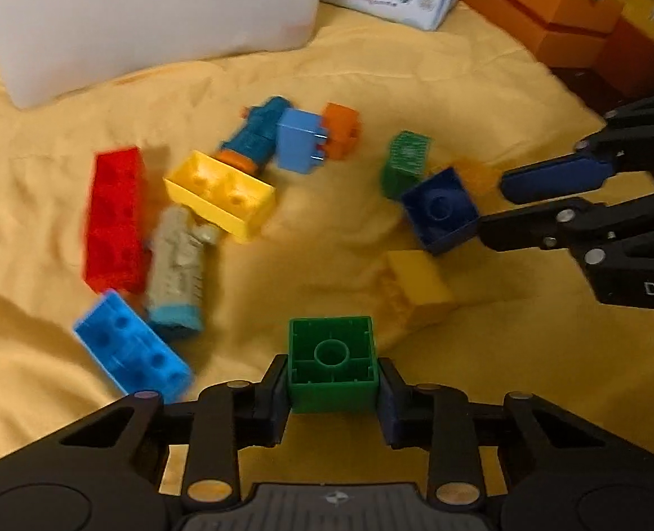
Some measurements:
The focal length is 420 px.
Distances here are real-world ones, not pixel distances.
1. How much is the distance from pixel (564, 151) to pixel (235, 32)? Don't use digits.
two hundred fifty-one millimetres
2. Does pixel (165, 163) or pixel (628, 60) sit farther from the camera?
pixel (628, 60)
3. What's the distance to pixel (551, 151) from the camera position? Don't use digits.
two hundred fifty-nine millimetres
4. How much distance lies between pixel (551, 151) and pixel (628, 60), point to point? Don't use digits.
two hundred fifty-nine millimetres
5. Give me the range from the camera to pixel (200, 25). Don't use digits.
two hundred forty-six millimetres
